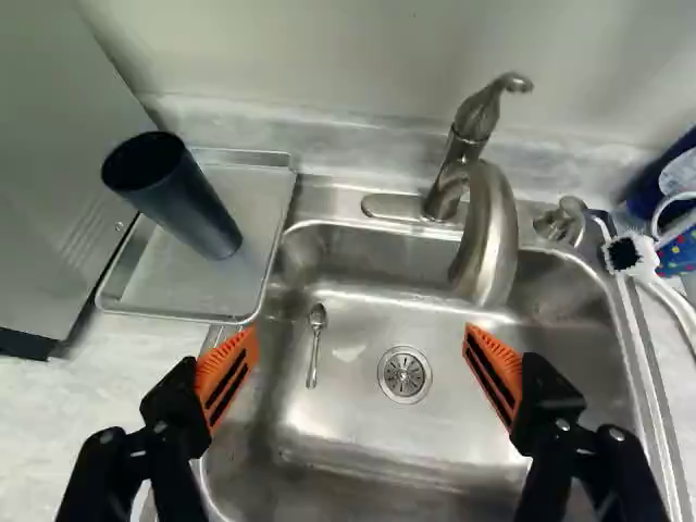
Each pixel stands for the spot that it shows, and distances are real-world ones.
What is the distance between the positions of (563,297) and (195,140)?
0.723 m

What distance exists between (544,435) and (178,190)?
349mm

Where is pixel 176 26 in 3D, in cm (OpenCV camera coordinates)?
(-24.9, -33.8, 34.5)

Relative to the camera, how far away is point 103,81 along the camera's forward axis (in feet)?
1.071

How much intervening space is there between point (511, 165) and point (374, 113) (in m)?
0.246

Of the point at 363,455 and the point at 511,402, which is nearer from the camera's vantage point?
the point at 511,402

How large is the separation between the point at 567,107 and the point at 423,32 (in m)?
0.237

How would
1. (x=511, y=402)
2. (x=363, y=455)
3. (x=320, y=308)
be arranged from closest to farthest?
(x=511, y=402) < (x=363, y=455) < (x=320, y=308)

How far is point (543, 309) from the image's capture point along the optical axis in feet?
1.687

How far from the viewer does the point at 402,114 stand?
41.6 centimetres

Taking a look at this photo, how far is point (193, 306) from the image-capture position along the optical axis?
0.373 meters

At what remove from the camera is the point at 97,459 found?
91 millimetres

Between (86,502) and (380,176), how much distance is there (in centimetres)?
49.8

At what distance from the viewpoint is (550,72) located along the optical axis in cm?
33.5

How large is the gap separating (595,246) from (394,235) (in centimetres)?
33.6

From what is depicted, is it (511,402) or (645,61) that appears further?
(645,61)

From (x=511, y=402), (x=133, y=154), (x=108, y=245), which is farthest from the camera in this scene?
(x=108, y=245)

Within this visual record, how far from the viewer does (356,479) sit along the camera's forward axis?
1.407 feet

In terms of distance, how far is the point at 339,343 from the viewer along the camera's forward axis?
0.562m

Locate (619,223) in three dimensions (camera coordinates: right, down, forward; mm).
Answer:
(462, -86, 450)

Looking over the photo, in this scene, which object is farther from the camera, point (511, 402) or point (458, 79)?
point (458, 79)

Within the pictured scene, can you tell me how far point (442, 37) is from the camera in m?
0.319

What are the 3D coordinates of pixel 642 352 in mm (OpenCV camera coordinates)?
(400, 114, 355)
